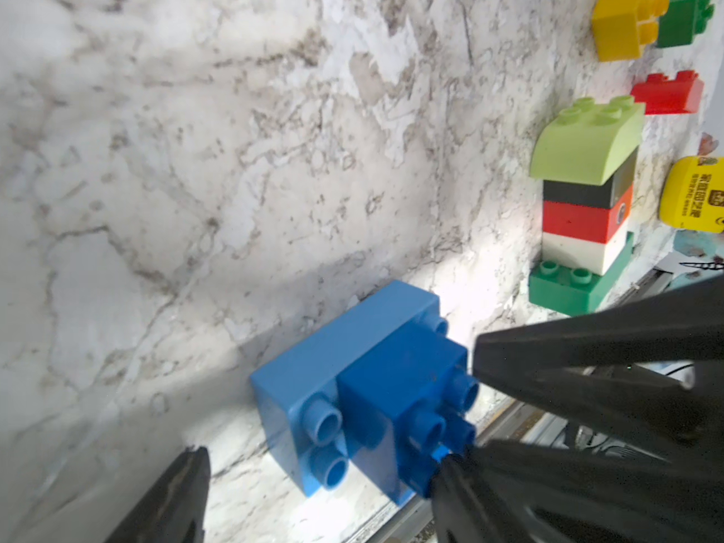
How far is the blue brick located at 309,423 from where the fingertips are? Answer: 12 mm
